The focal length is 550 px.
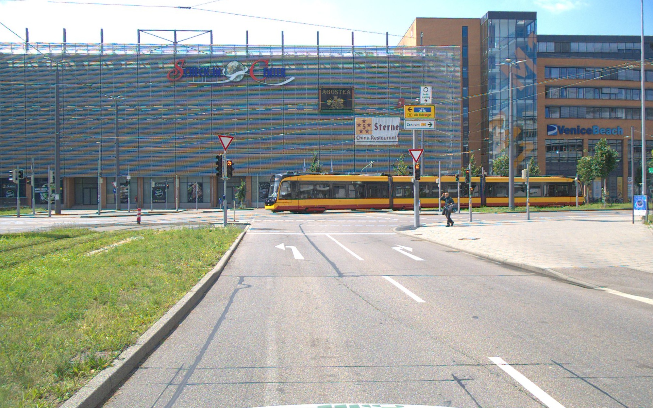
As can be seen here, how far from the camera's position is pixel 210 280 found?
9551mm

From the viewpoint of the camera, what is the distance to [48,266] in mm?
11095

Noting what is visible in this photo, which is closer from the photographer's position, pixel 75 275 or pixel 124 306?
pixel 124 306

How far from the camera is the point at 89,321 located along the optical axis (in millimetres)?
5978

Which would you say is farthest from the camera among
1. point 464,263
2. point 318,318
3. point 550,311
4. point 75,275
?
point 464,263

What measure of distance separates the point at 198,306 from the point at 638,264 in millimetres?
9859

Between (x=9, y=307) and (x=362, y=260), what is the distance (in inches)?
336

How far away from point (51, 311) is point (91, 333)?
1.66 m

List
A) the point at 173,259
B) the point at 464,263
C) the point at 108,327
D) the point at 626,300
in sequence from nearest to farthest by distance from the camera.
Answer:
1. the point at 108,327
2. the point at 626,300
3. the point at 173,259
4. the point at 464,263

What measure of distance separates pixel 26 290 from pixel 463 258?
10.5 m

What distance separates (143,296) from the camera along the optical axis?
26.0 ft

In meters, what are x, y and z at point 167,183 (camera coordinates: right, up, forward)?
(-22.04, 2.18, 73.42)

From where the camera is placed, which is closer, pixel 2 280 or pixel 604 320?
pixel 604 320

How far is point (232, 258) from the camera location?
46.0ft

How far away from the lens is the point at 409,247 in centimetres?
1793

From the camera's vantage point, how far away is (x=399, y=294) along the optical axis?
903 centimetres

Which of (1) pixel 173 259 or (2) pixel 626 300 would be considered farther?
(1) pixel 173 259

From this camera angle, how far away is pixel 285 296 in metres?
8.69

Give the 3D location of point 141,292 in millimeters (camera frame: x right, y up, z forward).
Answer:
(-2885, -1335, 8344)

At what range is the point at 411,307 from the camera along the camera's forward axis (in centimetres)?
787

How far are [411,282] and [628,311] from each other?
3.72 m

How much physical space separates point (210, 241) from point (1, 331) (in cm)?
1107

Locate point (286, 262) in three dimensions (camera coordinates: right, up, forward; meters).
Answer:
(-1.07, -1.42, 13.12)
